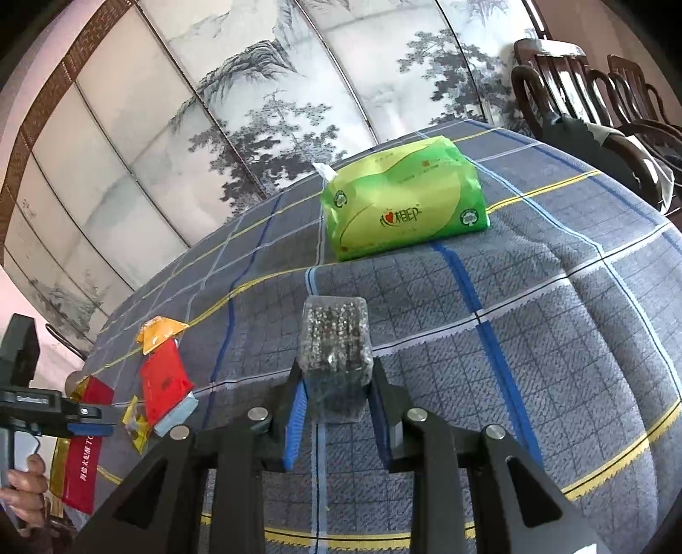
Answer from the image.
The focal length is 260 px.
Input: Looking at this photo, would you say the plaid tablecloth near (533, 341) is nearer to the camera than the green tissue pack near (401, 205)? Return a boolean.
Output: true
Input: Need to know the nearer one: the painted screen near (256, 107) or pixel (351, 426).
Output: pixel (351, 426)
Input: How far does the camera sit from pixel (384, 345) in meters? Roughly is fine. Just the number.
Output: 0.15
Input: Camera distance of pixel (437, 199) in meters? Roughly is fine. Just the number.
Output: 0.17
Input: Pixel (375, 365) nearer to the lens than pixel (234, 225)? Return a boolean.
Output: true
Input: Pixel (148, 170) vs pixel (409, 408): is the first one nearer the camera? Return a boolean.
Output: false
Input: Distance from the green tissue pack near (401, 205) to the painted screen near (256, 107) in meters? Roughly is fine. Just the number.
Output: 0.89
